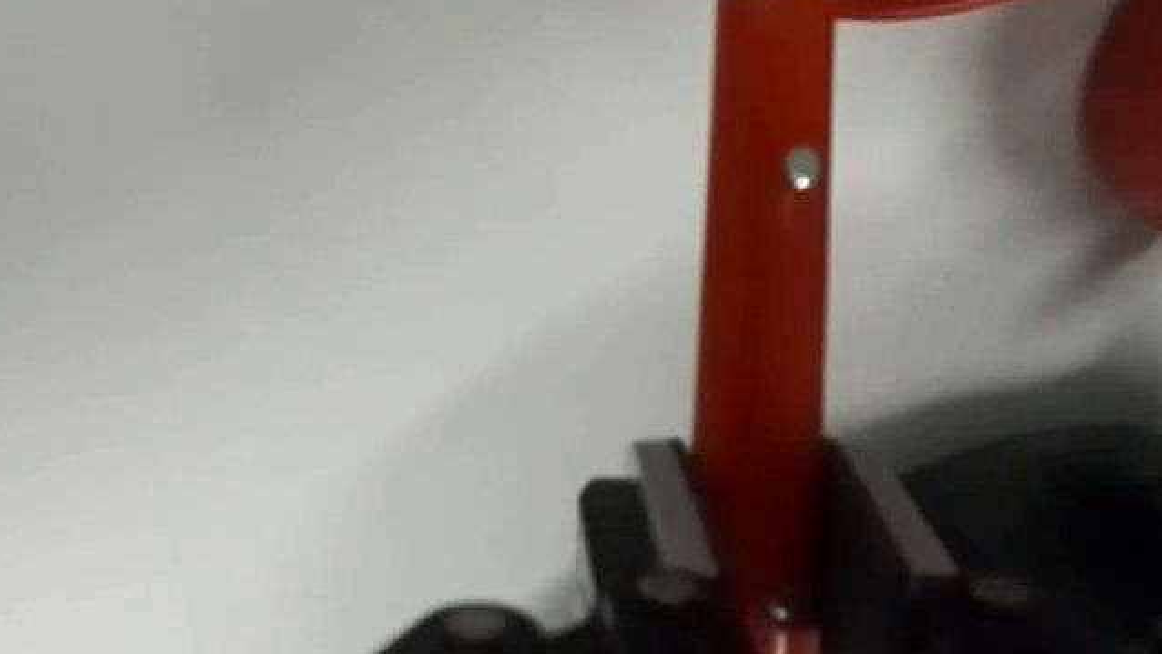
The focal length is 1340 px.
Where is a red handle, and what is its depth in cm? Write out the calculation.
Pixel: (758, 449)
Opposite edges: (699, 336), (824, 339)
Size in pixels = sqrt((824 - 699)**2 + (339 - 336)**2) = 125 px
Real size ~ 1.5 cm
Distance from the camera = focal length * real size / size in pixels = 1340 * 1.5 / 125 = 16.1 cm
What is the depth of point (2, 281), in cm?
28.5
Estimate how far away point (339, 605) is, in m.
0.355
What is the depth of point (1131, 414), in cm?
38.3
